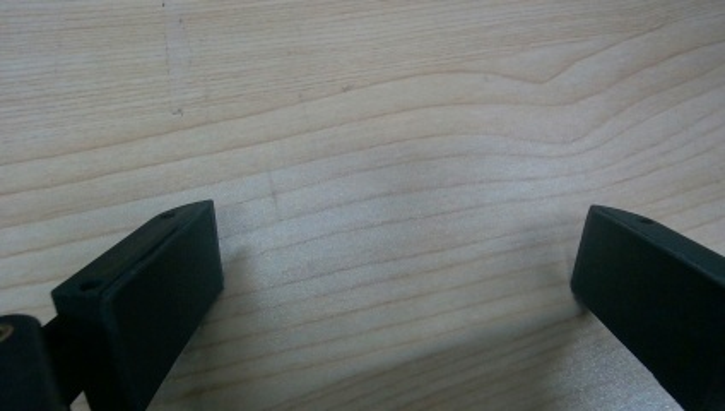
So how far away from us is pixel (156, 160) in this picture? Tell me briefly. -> Roughly 11.6 centimetres from the viewpoint.
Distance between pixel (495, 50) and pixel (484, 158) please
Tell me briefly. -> That's roughly 4.7 centimetres.
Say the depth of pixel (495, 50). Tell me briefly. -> That's 13.5 centimetres.
